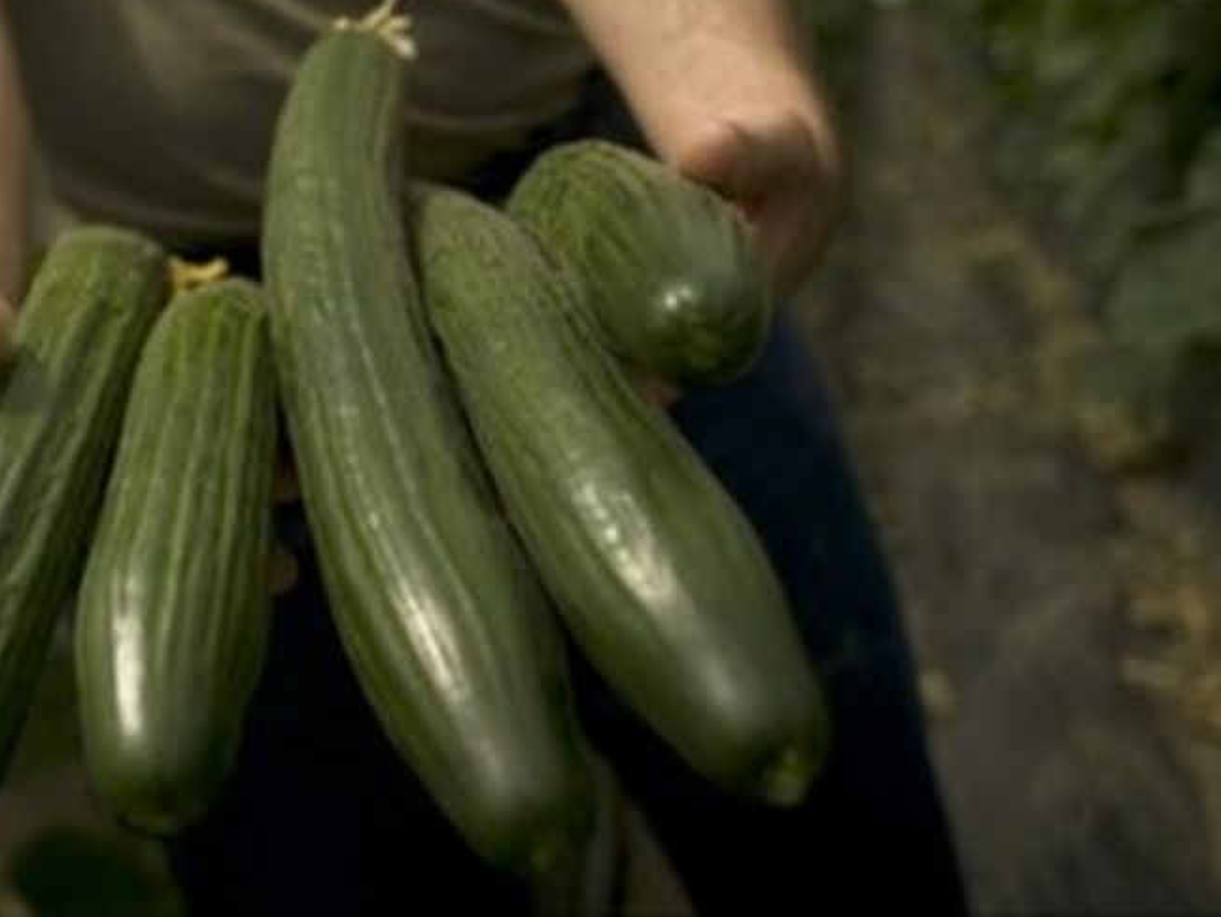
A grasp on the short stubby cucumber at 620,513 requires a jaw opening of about 5.9 cm.
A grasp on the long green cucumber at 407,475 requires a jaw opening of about 5.4 cm.
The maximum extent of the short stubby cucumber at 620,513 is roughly 22.1 cm.
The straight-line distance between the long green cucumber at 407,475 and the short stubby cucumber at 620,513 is 7.6 cm.
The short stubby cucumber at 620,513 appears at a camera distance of 106.1 cm.
